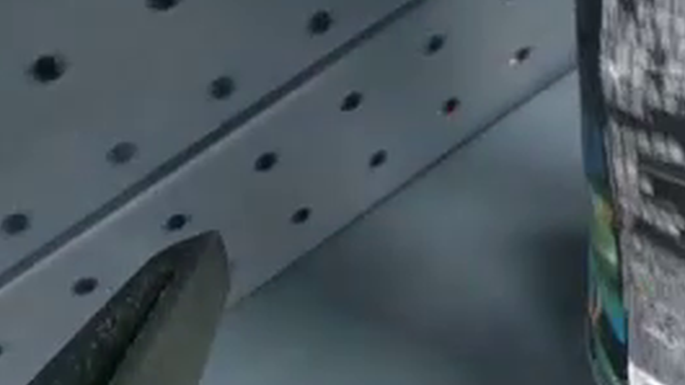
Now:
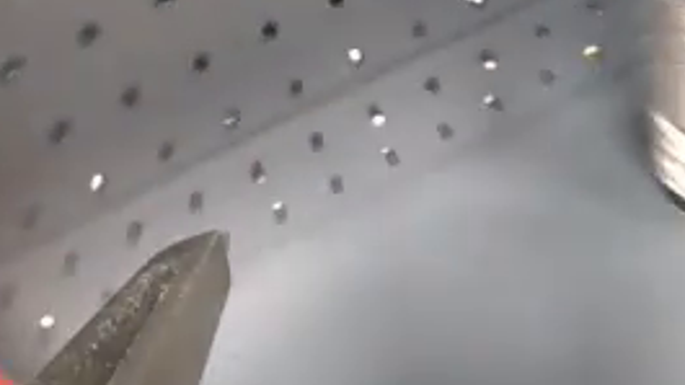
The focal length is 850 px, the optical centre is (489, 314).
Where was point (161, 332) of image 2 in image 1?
on the gripper
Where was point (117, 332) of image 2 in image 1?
on the gripper
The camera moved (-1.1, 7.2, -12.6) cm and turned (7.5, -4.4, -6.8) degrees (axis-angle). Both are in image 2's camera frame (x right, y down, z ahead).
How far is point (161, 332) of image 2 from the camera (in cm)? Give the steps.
Same point in image 1: it moves with the camera, so can't triangulate
Depth ≈ 10.0 cm
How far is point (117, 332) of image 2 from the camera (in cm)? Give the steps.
Same point in image 1: it moves with the camera, so can't triangulate
Depth ≈ 9.8 cm
